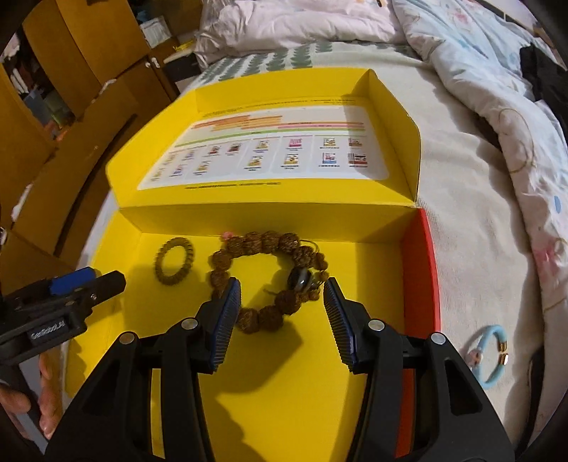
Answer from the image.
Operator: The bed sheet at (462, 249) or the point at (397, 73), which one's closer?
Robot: bed sheet at (462, 249)
